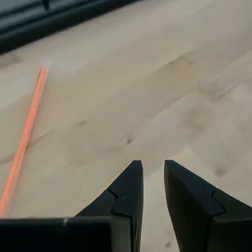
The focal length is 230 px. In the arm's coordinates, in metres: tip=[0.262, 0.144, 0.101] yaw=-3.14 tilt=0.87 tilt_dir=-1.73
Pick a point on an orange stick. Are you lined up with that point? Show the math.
Orange stick: at (22, 140)
Going straight down, the gripper lands at: (119, 207)
Offset right in the picture ≈ -0.096 m
Offset up in the picture ≈ 0.059 m
Picture right, in the arm's axes = (cos(yaw), sin(yaw)) = (cos(-3.14), sin(-3.14)) = (-1.000, -0.002)
Picture up, in the arm's axes = (-sin(yaw), cos(yaw)) = (0.002, -1.000)
Move = offset right × picture right + offset up × picture up = -0.096 × (-1.000, -0.002) + 0.059 × (0.002, -1.000) = (0.096, -0.059) m
New position = tip + move = (0.262, 0.144) + (0.096, -0.059) = (0.358, 0.085) m
Length of the move = √(0.096² + (-0.059)²) = 0.113 m
Lined up (within 0.02 m)? 0.113 ≥ 0.02, so no
